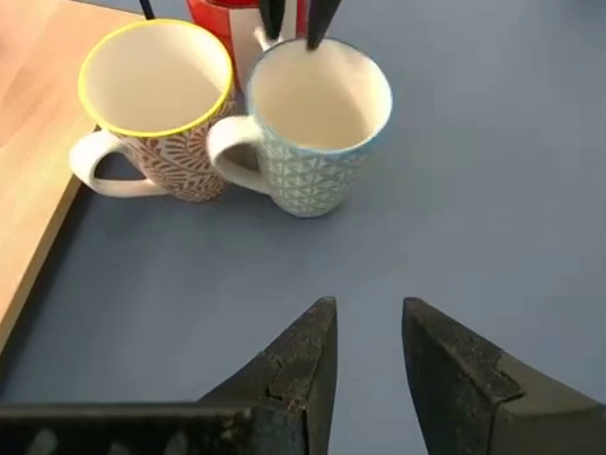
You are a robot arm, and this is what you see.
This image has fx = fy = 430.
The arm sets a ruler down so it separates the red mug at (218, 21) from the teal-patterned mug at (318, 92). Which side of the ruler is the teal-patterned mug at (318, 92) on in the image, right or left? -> right
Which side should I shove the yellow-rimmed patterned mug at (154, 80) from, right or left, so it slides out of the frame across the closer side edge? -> right
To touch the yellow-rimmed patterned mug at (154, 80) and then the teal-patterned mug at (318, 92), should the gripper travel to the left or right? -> right
